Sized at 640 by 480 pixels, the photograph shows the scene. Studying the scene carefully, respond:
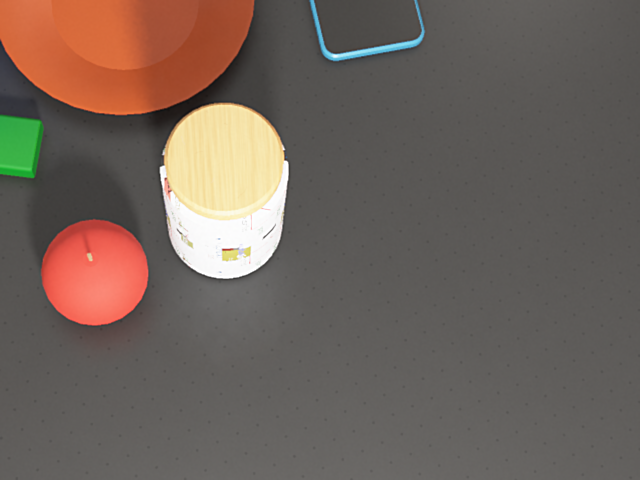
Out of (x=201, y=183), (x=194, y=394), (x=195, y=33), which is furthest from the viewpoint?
(x=195, y=33)

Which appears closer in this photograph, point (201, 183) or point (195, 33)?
point (201, 183)

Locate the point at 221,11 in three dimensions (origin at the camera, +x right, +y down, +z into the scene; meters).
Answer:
(-0.070, -0.162, 1.046)

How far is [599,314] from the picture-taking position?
3.318 feet

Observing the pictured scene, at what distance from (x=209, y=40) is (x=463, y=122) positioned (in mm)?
188

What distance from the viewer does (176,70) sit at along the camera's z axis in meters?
1.033

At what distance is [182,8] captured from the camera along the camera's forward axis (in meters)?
1.053

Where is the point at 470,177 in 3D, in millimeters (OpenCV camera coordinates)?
(105, -44, 1034)

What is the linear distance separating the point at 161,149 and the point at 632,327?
1.136ft

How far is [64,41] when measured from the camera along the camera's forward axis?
3.415 ft

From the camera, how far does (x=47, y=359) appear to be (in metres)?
0.981

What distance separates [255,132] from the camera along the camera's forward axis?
0.886 meters

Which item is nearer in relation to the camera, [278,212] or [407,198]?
[278,212]

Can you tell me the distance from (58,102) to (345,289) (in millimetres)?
240

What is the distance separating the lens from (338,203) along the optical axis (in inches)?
40.28

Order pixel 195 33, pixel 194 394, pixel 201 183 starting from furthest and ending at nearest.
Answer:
1. pixel 195 33
2. pixel 194 394
3. pixel 201 183

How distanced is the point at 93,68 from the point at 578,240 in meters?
0.358

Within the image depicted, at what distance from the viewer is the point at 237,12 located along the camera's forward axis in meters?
1.041

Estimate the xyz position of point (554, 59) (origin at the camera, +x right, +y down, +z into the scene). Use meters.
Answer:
(0.168, -0.130, 1.063)

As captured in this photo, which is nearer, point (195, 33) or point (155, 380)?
point (155, 380)

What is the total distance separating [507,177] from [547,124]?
5.0cm

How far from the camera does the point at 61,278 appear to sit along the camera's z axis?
938mm

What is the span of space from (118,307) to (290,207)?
146 mm
